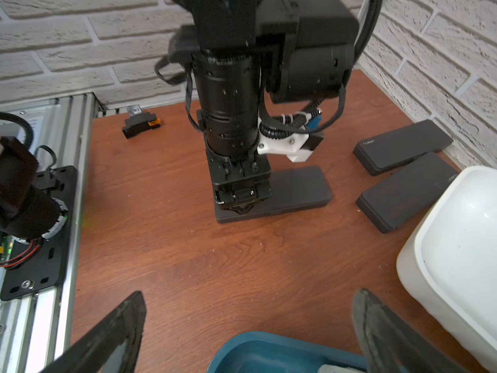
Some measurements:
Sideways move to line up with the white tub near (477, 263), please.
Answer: Roughly 343mm to the right for the white tub near (477, 263).
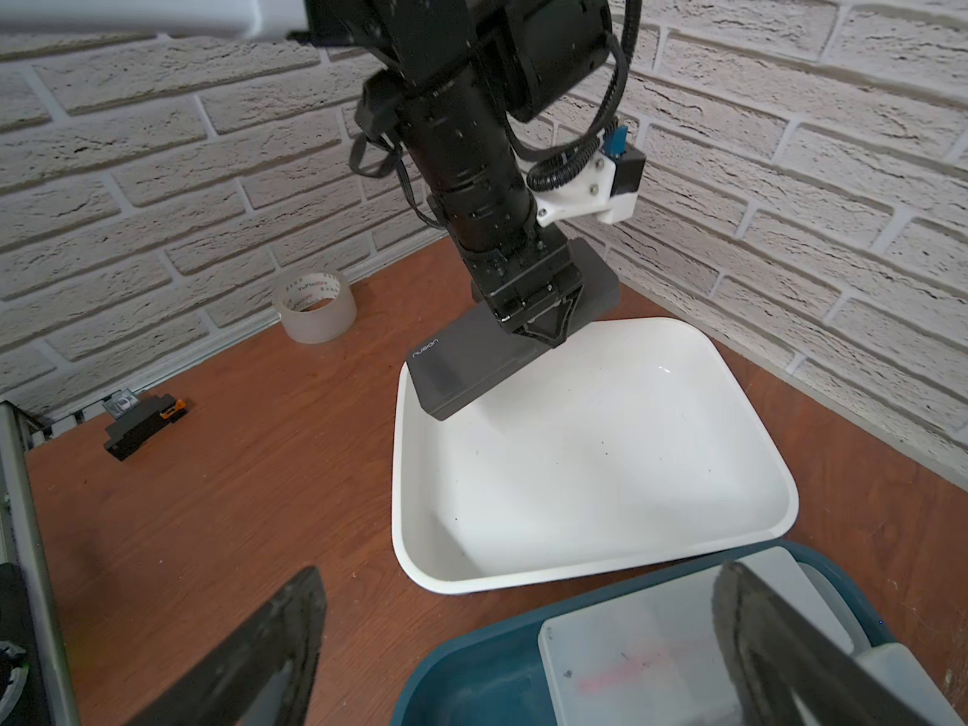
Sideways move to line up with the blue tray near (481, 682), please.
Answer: Roughly 35mm to the left for the blue tray near (481, 682).
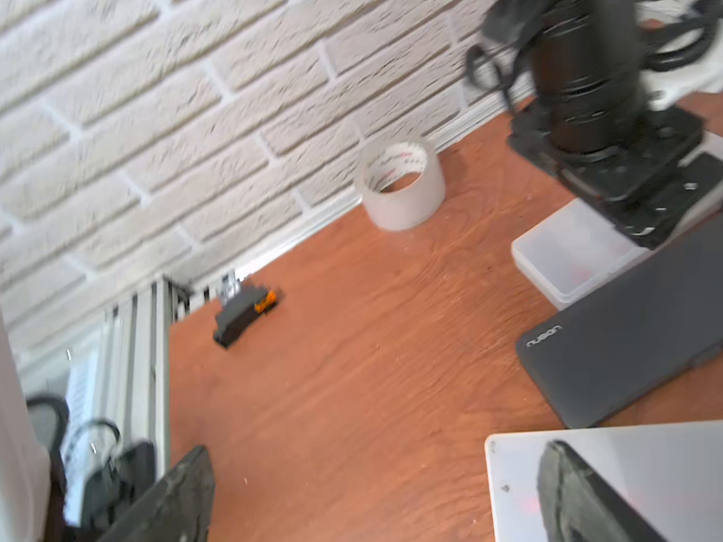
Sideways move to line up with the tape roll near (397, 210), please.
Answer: Roughly 15mm to the right for the tape roll near (397, 210).
